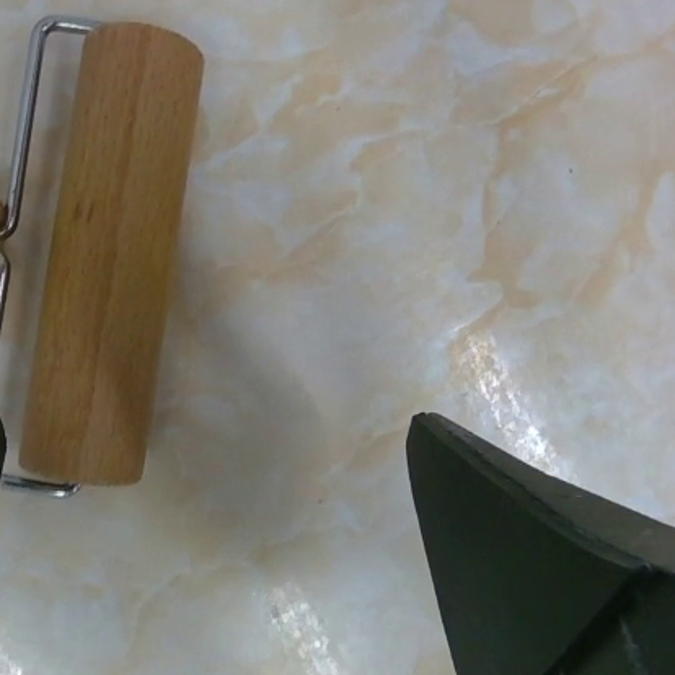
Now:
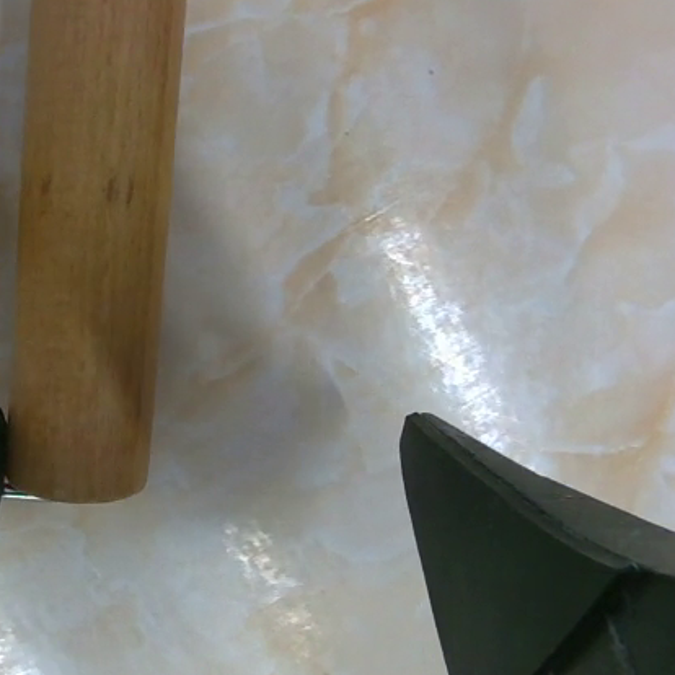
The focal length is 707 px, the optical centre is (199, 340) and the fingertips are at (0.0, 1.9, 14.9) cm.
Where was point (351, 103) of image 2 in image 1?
[502, 197]
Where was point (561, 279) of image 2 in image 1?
out of view
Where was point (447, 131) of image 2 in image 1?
[587, 219]
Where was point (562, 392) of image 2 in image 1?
out of view
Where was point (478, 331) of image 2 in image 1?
[625, 396]
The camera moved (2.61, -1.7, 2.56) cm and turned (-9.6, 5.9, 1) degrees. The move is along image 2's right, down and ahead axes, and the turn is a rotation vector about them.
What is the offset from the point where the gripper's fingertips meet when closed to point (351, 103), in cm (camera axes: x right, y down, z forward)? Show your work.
Same point in image 1: (502, 197)
Lens distortion: small
Corrected for the turn = (502, 197) rotated by (9.6, -5.9, -1) degrees = (428, 71)
Disparity in x = 428 − 351 = 77 px
Pixels from centre = 428 − 199 = 229 px
Depth = (focal length × move right − pixels from centre × move ahead) / disparity = (707 × 2.61 − 229 × 2.56) / 77 = (1845.27 − 586.24) / 77 = 1259.03 / 77 = 16.4 cm
Right of the camera = (x − centre x) × depth / focal length = (351 − 199) × 16.4 / 707 = 3.5 cm
Down from the camera = (y − centre y) × depth / focal length = (103 − 340) × 16.4 / 707 = -5.5 cm
From the fingertips = (right, down, depth) − fingertips = (3.5, -5.5, 16.4) − (0.0, 1.9, 14.9) = (3.5, -7.4, 1.5) cm
If I closed now, would that point be between the fingertips? no
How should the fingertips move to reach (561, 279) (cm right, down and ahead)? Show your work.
Same point in image 1: out of view, so can't triangulate
Depth ≈ 17.2 cm
Right of the camera = (x − centre x) × depth / focal length = (561 − 199) × 17.2 / 707 = 8.8 cm
Down from the camera = (y − centre y) × depth / focal length = (279 − 340) × 17.2 / 707 = -1.5 cm
From the fingertips = (right, down, depth) − fingertips = (8.8, -1.5, 17.2) − (0.0, 1.9, 14.9) = (8.8, -3.4, 2.3) cm
If I closed now, would that point be between the fingertips? no
